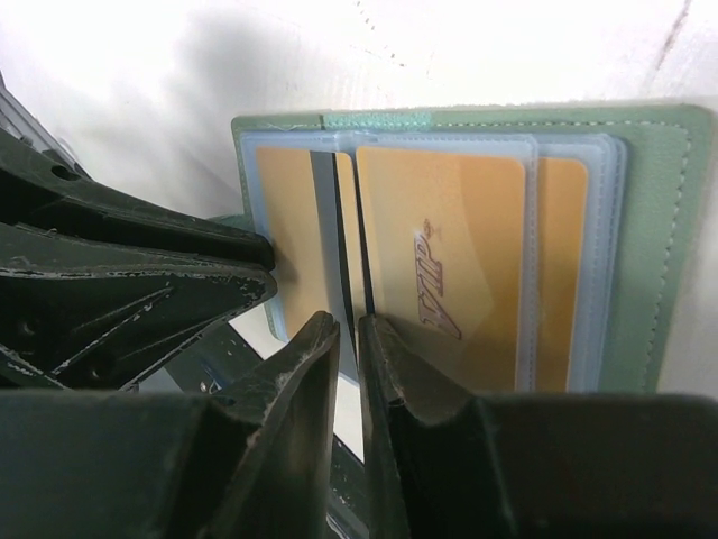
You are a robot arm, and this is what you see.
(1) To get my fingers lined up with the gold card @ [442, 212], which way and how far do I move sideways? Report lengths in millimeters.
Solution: Right by 25 millimeters.
